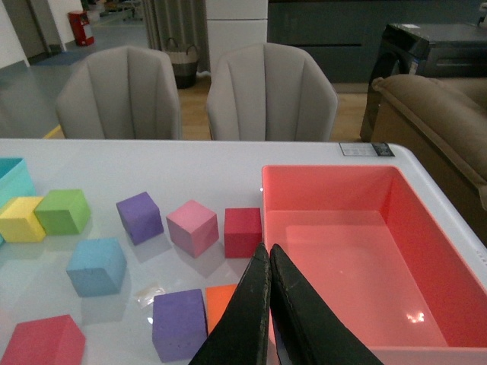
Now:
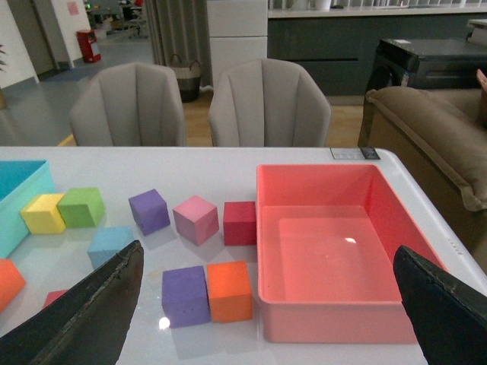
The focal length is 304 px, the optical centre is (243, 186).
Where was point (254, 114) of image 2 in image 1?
[255, 104]
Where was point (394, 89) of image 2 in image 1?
[403, 77]
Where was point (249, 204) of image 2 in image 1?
[254, 211]
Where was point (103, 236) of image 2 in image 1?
[85, 250]
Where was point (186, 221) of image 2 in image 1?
[182, 231]
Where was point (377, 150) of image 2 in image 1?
[390, 145]
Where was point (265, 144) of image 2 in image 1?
[266, 136]
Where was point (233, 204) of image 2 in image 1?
[234, 210]
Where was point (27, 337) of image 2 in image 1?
on the gripper
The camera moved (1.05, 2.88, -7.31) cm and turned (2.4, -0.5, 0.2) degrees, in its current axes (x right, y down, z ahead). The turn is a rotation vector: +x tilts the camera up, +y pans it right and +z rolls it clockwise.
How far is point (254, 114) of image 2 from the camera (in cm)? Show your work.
In image 1: (255, 104)
Lens distortion: small
With the camera's turn undone = (255, 104) rotated by (-2.4, 0.5, -0.2) degrees = (257, 117)
Disparity in x = 257 − 254 = 3 px, too small to triangulate
Estimated depth ≈ 118.0 cm
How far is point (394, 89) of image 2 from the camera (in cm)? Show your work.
In image 1: (403, 77)
Lens distortion: small
With the camera's turn undone = (403, 77) rotated by (-2.4, 0.5, -0.2) degrees = (404, 90)
Disparity in x = 404 − 394 = 10 px
Pixels from centre = 404 − 243 = 161 px
Depth = (focal length × move right − pixels from centre × move ahead) / disparity = (304 × 1.05 − 161 × (-7.31)) / 10 = (319.2 − (-1176.91)) / 10 = 1496.11 / 10 = 149.6 cm
